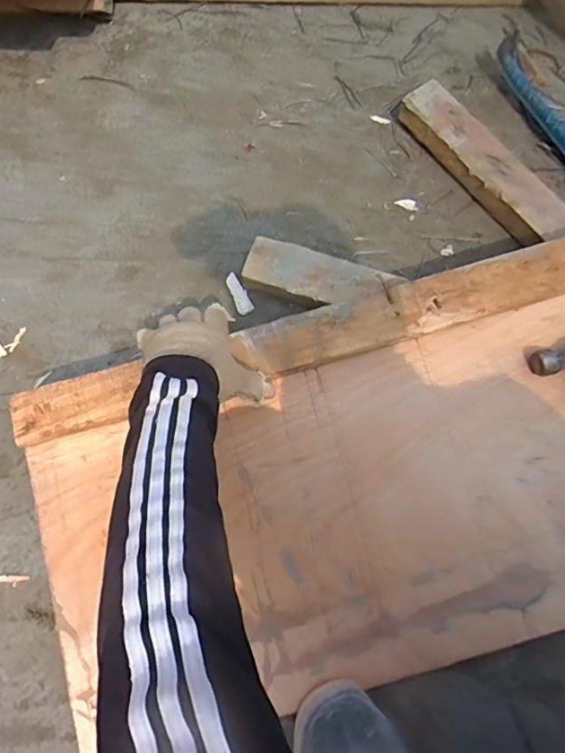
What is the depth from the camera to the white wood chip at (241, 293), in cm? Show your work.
Edges: (229, 273), (248, 314)
Actual size across the line of sight ≈ 5.9 cm
Apparent size = √((248 - 229)² + (314 - 273)²) = 45 px
Focal length ≈ 510 px
Distance from the camera = focal length · actual size / apparent size = 510 · 5.9 / 45 = 66.9 cm
